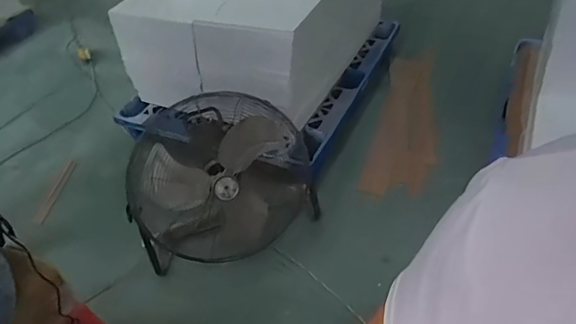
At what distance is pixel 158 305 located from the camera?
1592 millimetres

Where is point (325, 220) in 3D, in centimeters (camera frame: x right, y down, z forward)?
(14.4, 22.7, 178.7)

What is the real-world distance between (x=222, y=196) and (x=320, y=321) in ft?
1.642

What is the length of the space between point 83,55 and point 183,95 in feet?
3.402

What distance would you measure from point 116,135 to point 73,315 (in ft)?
4.550

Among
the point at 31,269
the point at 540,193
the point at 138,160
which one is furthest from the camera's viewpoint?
the point at 138,160

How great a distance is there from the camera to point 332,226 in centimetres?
177.9

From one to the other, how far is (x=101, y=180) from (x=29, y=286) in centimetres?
126.1

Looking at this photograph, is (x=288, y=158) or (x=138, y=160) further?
(x=288, y=158)

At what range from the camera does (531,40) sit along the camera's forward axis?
6.903 feet

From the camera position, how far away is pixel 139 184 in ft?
4.350

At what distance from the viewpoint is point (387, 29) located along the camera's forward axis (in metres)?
2.297

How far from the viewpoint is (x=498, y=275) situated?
255mm

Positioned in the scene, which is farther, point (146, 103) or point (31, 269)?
point (146, 103)

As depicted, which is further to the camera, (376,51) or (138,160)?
(376,51)

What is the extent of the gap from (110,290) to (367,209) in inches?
38.53

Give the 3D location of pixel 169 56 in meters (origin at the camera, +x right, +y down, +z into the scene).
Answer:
(-0.448, -0.399, 1.747)

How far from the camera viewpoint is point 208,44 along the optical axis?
1.511 m

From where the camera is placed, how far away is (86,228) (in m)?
1.996

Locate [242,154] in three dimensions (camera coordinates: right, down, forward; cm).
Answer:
(-14.3, -2.3, 146.2)

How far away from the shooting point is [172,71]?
1810mm

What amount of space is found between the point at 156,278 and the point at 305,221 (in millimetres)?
570

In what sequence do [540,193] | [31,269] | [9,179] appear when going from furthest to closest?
[9,179] > [31,269] > [540,193]
